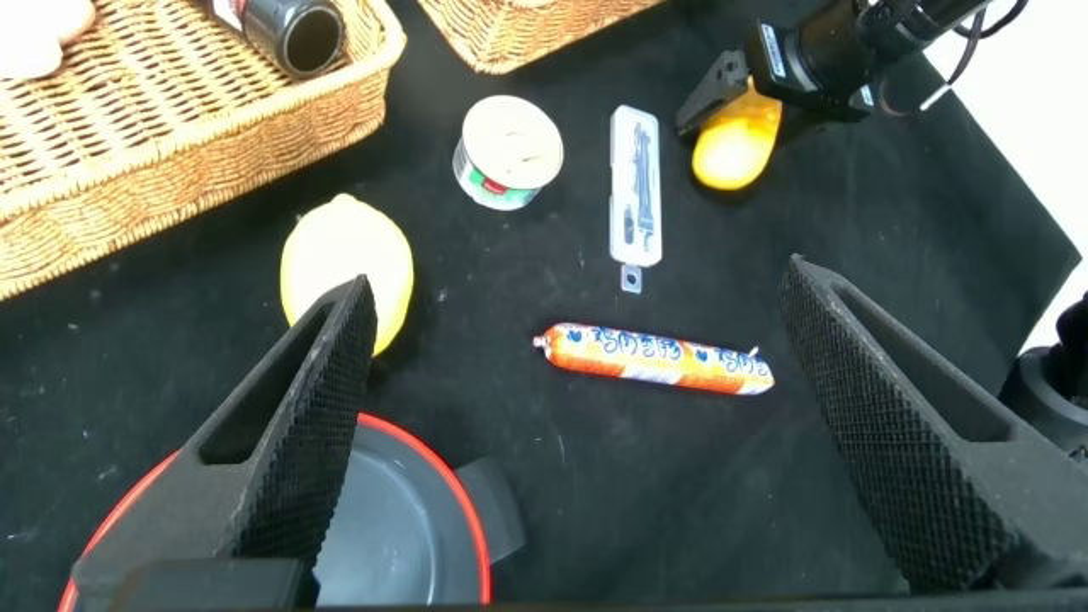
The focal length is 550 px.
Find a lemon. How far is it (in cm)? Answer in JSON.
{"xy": [345, 240], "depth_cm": 26.1}
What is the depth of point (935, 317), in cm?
49.2
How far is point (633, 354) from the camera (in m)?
0.335
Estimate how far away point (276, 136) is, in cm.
27.9
